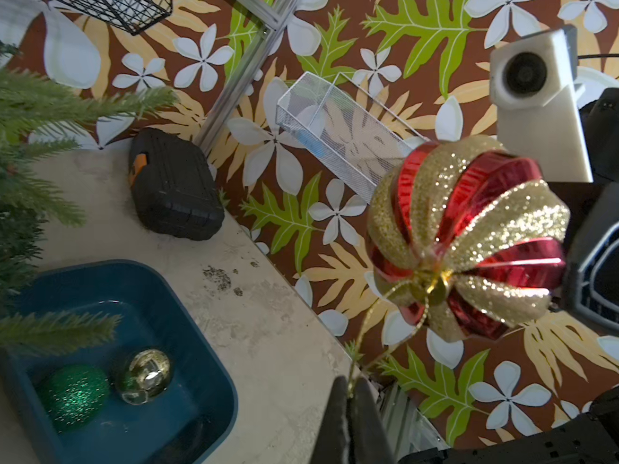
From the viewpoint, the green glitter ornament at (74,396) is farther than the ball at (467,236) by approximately 24 cm.
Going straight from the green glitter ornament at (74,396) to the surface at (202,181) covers 43 cm.
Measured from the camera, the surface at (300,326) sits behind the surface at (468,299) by 57 cm.
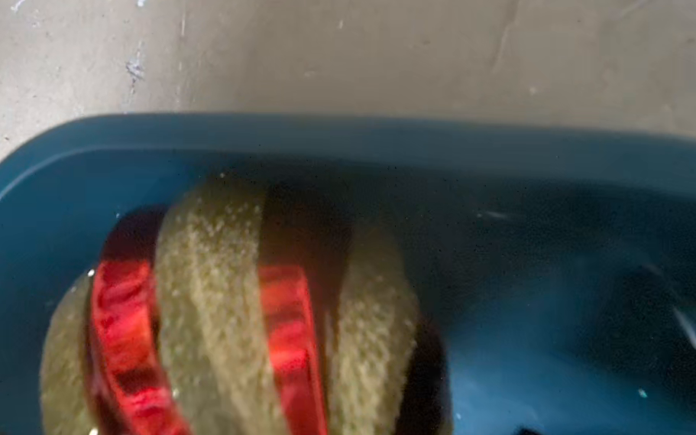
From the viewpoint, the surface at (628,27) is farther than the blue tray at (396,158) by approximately 5 cm.
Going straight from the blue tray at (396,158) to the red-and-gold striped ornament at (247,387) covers 3 cm.
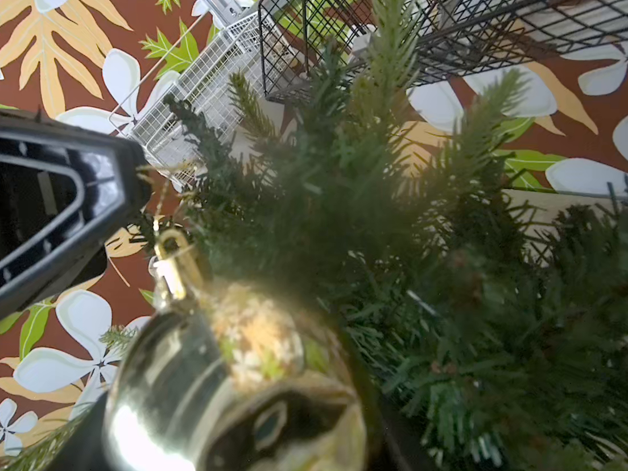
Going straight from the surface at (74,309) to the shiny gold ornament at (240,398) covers 70 cm.
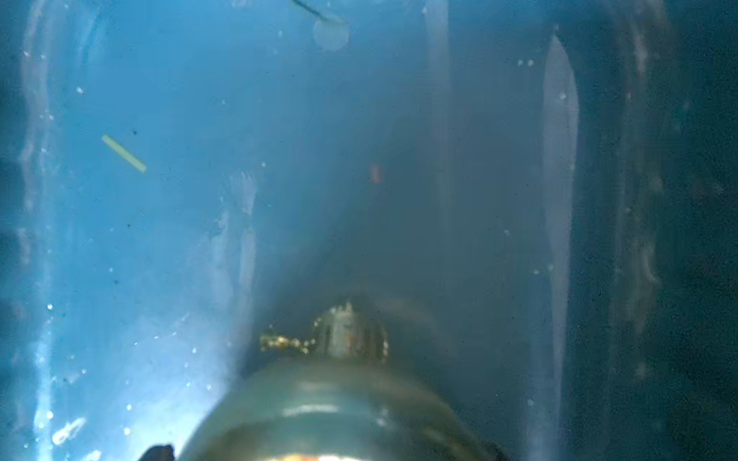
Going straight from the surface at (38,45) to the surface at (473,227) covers 10 cm.
